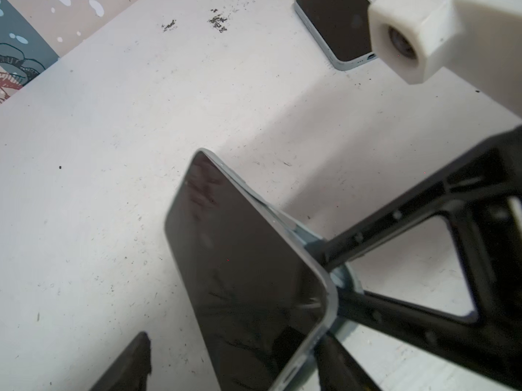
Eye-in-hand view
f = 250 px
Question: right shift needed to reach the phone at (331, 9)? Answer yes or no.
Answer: Yes

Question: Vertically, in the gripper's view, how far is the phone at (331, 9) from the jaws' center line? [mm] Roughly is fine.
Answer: 152 millimetres up

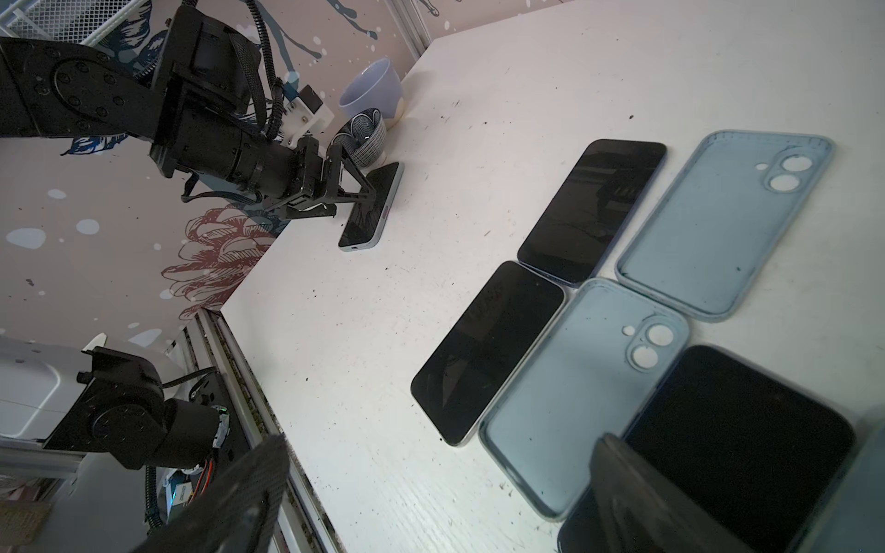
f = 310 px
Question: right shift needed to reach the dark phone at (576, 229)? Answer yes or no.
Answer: Yes

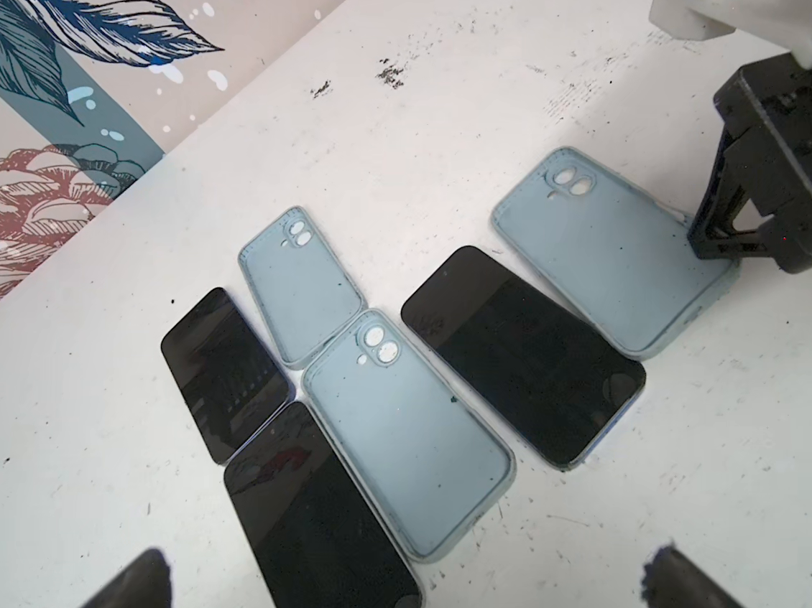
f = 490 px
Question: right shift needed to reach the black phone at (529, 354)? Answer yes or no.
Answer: Yes

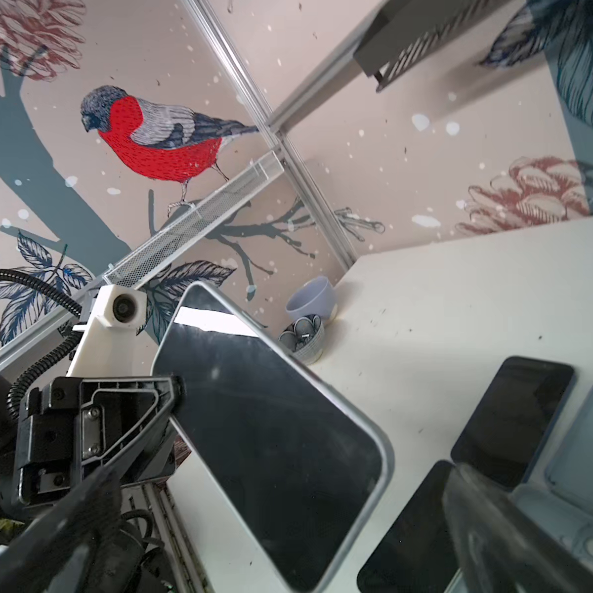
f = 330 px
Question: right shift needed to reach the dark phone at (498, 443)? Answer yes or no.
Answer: Yes

